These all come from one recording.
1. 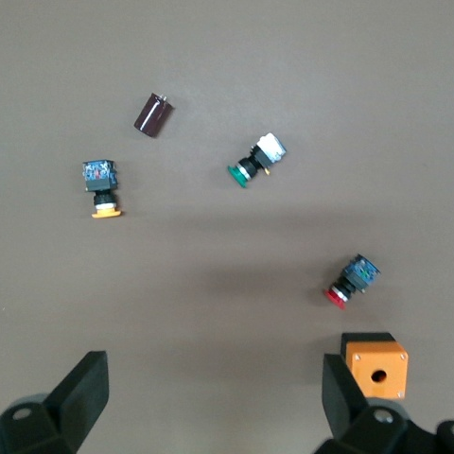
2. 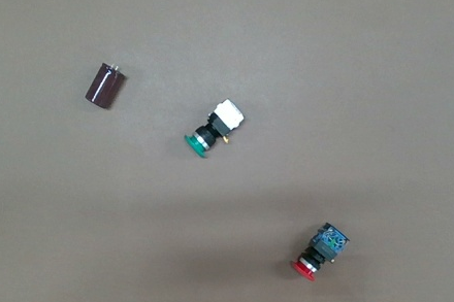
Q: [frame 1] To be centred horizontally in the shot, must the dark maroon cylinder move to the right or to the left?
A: right
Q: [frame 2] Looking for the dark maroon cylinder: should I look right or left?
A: left
